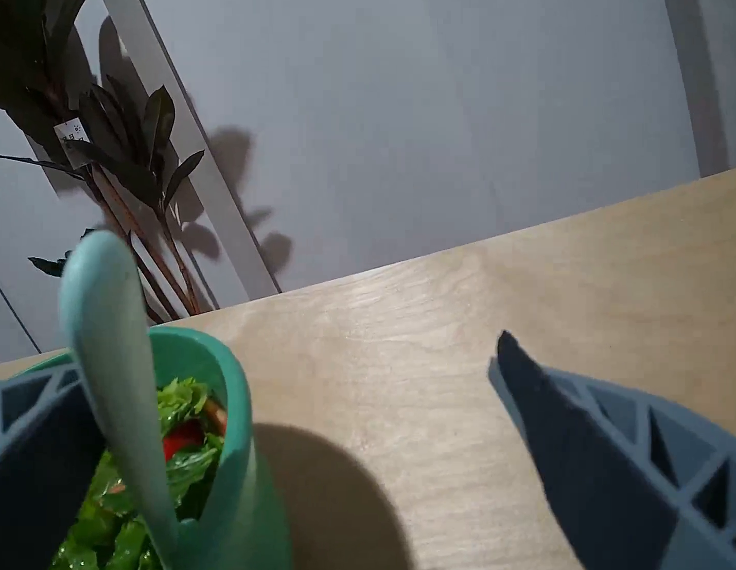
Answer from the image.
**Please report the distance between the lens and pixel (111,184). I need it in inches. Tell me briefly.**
The estimated depth of pixel (111,184) from the camera is 52.9 inches.

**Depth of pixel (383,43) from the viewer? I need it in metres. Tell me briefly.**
Looking through the camera, pixel (383,43) is about 1.317 metres away.

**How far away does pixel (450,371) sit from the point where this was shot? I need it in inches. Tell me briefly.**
From the lens, pixel (450,371) is about 10.2 inches away.

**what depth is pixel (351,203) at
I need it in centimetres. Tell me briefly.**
Pixel (351,203) sits 157.6 centimetres from the camera.

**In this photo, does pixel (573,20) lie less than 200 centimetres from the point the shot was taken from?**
yes

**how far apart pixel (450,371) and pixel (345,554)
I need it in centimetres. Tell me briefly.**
A straight line from pixel (450,371) to pixel (345,554) would be 10.2 centimetres long.

